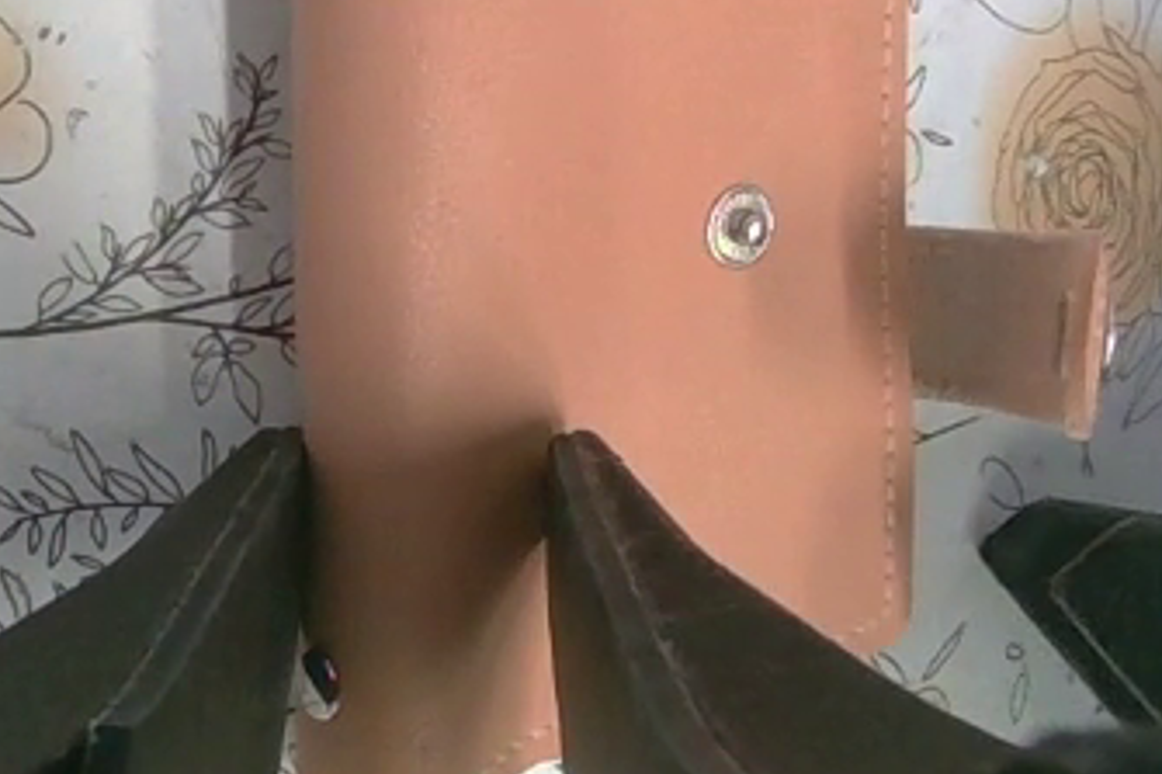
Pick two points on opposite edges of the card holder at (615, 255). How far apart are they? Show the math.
True size ~ 8.2 cm
Opposite edges: (298, 271), (1102, 267)
Size in pixels = sqrt((1102 - 298)**2 + (271 - 267)**2) = 804 px
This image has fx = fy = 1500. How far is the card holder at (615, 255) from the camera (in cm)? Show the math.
Distance from the camera = focal length * true size / size in pixels = 1500 * 8.2 / 804 = 15.3 cm
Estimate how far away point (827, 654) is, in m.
0.09
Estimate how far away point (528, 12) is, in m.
0.14
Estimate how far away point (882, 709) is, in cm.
7.9
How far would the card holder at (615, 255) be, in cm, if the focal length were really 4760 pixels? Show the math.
Distance from the camera = focal length * true size / size in pixels = 4760 * 8.2 / 804 = 48.5 cm
